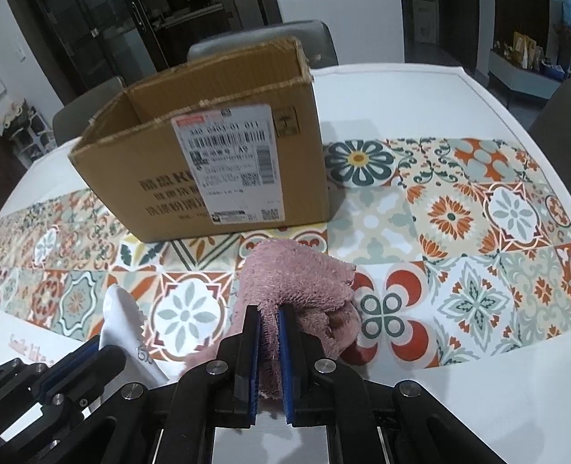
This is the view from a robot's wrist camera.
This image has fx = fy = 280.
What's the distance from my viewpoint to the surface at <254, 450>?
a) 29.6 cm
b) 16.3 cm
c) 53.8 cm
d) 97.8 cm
b) 16.3 cm

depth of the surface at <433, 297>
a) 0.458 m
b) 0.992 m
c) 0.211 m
c) 0.211 m

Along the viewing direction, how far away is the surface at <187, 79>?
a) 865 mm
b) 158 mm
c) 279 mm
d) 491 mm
c) 279 mm

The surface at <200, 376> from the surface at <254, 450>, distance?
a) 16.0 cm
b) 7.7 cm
a) 16.0 cm

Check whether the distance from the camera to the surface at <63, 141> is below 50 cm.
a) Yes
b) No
b) No

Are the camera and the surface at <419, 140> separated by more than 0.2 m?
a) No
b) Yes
b) Yes

